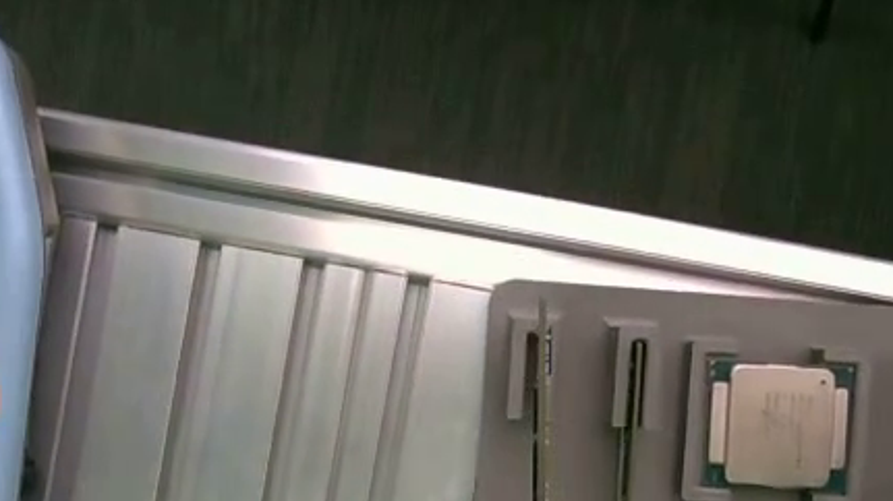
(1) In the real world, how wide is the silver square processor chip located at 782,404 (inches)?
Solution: About 1.5 in.
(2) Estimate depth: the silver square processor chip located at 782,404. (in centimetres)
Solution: I'd say 28.5 cm.
